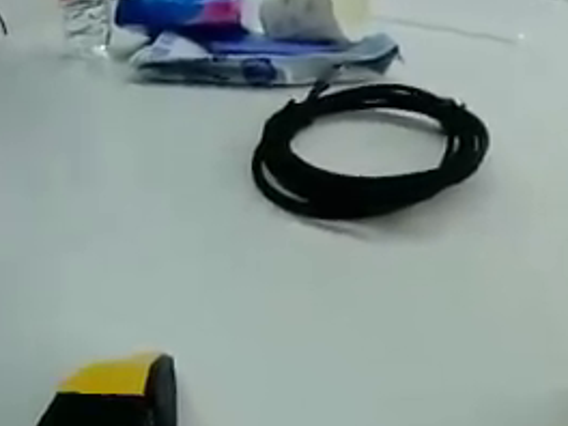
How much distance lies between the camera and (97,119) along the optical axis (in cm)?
30.6

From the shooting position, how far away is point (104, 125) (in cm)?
29.5

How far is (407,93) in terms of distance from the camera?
0.267 meters

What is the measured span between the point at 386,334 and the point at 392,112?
0.182 m

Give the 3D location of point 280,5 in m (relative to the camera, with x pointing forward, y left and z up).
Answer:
(0.376, 0.008, 0.182)

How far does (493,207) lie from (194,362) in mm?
147

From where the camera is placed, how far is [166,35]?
386 mm

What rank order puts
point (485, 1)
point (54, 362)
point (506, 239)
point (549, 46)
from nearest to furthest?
point (54, 362)
point (506, 239)
point (549, 46)
point (485, 1)

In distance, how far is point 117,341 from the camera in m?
0.148

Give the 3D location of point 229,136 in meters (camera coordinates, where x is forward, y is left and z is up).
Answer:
(0.271, 0.033, 0.045)

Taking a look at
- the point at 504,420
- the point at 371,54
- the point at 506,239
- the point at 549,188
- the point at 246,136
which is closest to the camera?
the point at 504,420

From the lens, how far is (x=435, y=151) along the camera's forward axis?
0.243 metres

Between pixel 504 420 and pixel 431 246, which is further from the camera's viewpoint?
pixel 431 246

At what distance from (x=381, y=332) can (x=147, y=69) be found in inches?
13.18

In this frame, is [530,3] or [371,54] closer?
[371,54]

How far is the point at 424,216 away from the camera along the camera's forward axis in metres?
0.195

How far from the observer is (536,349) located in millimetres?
130

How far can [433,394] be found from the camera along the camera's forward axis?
123mm

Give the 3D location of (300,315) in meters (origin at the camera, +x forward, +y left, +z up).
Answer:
(0.155, -0.005, -0.035)

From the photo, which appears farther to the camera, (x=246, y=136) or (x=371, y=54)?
(x=371, y=54)

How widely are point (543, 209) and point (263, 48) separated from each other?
0.826 feet

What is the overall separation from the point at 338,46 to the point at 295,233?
0.234 meters

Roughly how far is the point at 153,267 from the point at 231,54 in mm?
226
